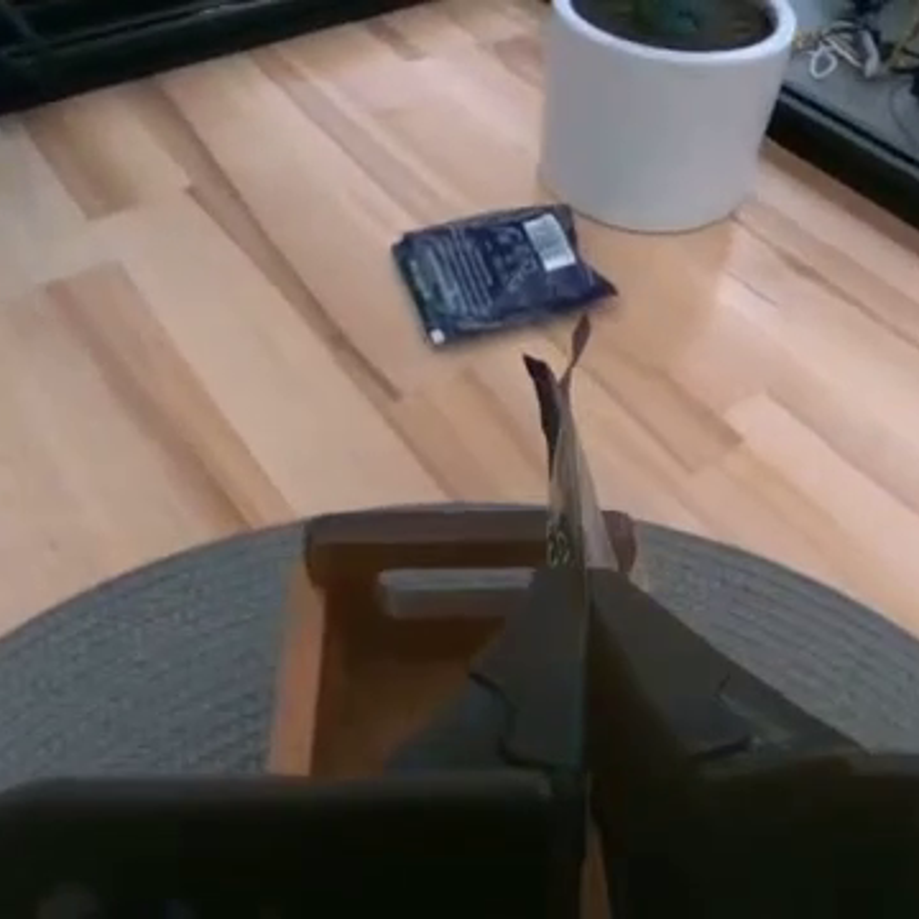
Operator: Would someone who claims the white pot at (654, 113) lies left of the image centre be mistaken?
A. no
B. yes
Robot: B
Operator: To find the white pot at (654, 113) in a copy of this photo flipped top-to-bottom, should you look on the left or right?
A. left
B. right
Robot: B
